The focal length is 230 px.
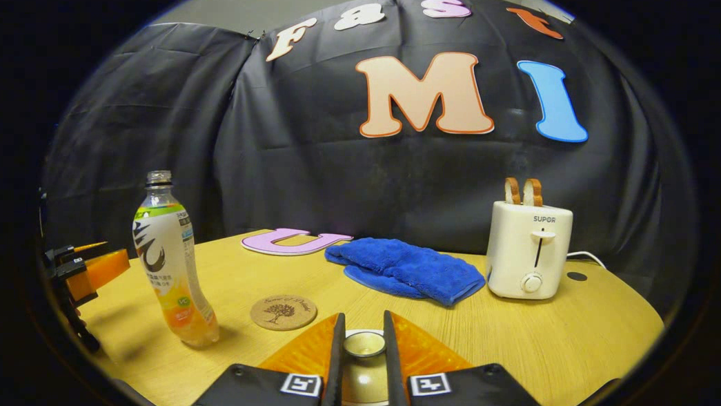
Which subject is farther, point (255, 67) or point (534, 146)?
point (255, 67)

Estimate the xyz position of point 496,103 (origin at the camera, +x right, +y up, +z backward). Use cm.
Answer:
(36.9, 32.4, -46.9)

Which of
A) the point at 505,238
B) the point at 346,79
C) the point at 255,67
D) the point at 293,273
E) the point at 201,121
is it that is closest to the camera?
the point at 505,238

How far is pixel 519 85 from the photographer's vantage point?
42.2 centimetres

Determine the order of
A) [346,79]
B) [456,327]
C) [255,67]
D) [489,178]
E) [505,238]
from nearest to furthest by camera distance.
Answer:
[456,327], [505,238], [489,178], [346,79], [255,67]

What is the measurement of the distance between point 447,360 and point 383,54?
2.680 feet

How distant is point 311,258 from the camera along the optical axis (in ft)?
1.75

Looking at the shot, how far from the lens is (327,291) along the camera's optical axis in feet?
1.15

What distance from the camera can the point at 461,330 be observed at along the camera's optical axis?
22.1 cm

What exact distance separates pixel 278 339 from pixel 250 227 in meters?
0.79

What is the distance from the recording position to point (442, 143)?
563mm

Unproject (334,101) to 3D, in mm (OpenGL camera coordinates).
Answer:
(-92, 403, -689)

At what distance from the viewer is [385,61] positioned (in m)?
0.57

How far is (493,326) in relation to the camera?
21.6cm

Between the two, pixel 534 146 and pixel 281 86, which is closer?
pixel 534 146

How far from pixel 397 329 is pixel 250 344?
193 mm

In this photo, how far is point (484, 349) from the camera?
0.566 feet

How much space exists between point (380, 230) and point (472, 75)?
0.62m

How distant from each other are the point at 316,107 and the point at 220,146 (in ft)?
1.64

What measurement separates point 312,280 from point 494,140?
593 millimetres

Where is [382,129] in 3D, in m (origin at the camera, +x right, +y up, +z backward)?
(0.064, 0.249, -0.620)

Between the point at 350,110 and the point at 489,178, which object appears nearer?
the point at 489,178

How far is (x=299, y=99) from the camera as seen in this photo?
763 millimetres
